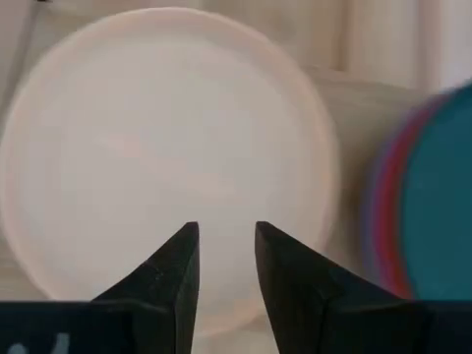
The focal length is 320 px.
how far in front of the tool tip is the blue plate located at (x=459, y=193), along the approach About 8 cm
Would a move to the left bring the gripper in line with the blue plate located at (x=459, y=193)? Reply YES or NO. NO
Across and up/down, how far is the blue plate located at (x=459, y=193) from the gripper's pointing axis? Right 15 cm, down 2 cm
